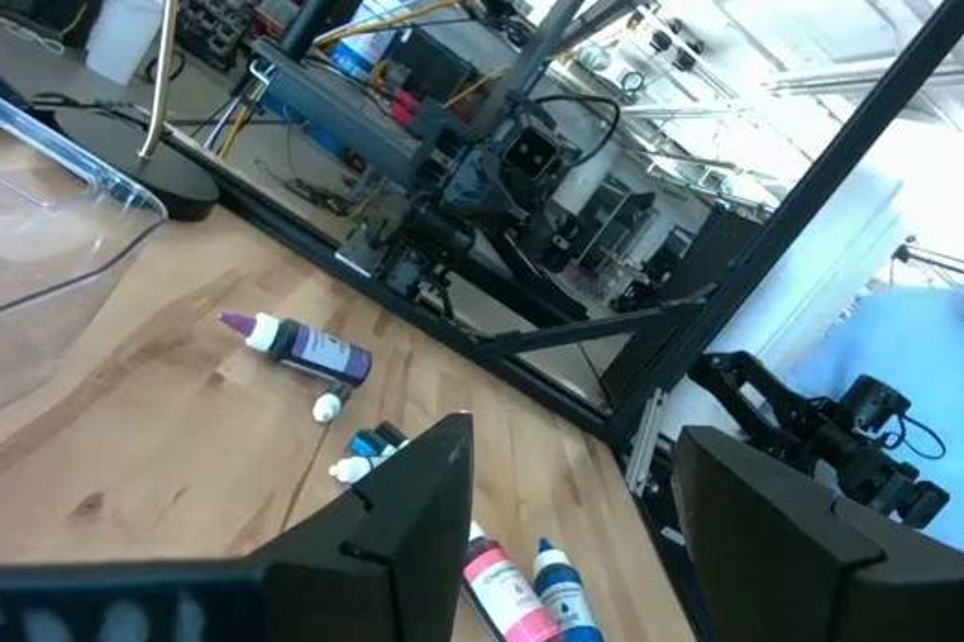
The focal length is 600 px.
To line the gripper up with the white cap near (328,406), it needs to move 148 millimetres left.
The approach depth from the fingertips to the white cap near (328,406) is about 281 millimetres.
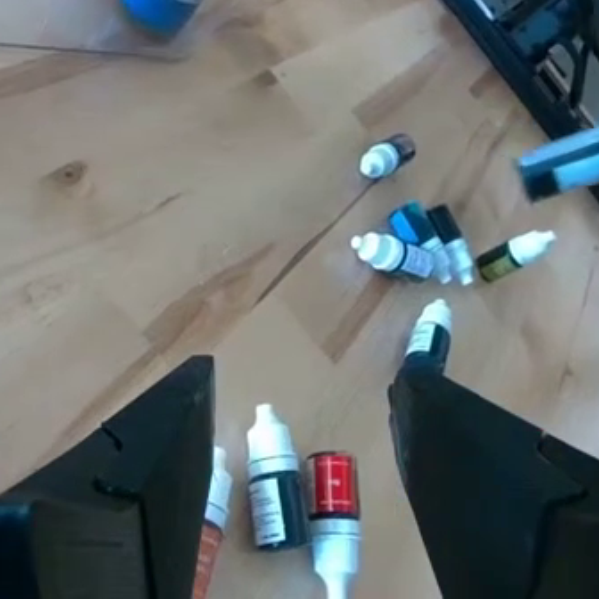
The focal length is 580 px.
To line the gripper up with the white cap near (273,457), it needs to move 4 millimetres left.
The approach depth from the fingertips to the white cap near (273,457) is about 81 millimetres.
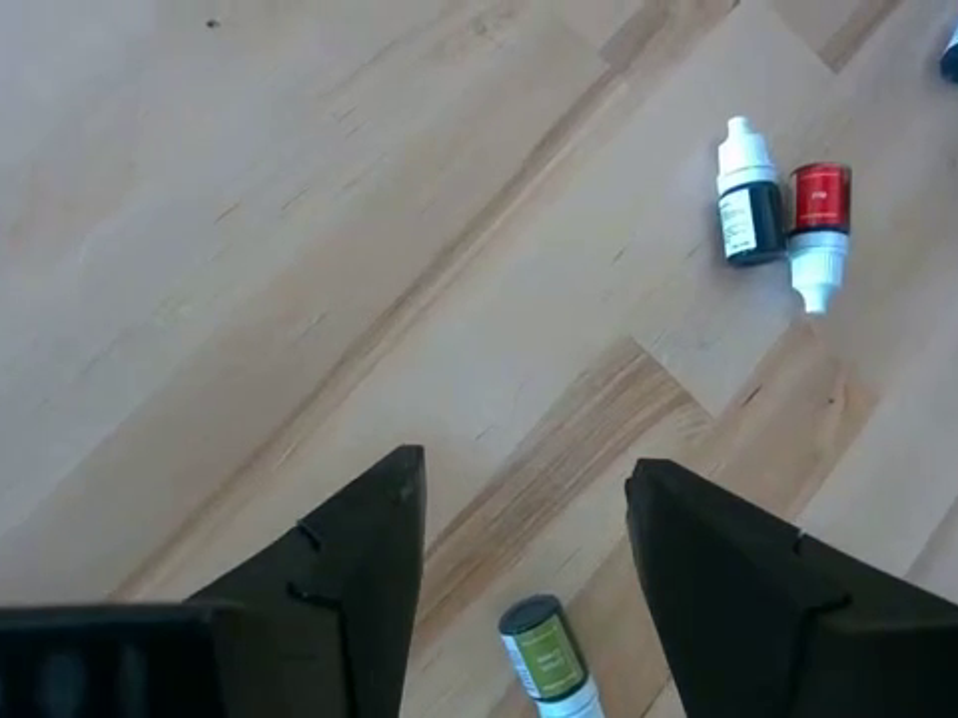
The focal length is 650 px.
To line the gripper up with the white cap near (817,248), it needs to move 106 millimetres right.
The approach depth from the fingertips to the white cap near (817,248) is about 123 millimetres.
